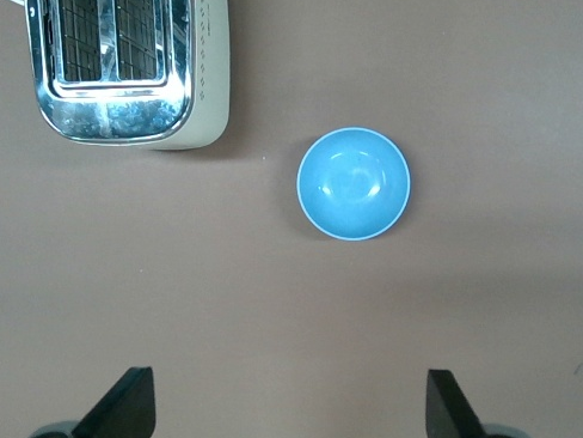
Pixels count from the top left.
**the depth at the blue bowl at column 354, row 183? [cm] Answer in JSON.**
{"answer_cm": 59.3}

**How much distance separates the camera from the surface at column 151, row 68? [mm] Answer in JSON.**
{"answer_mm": 490}

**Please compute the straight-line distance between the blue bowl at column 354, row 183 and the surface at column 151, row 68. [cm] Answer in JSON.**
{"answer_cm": 27.2}

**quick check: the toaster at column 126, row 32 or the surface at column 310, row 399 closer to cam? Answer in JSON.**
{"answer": "toaster at column 126, row 32"}

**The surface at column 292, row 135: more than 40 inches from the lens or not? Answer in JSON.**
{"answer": false}

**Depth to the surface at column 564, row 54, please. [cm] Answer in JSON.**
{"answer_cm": 56.2}

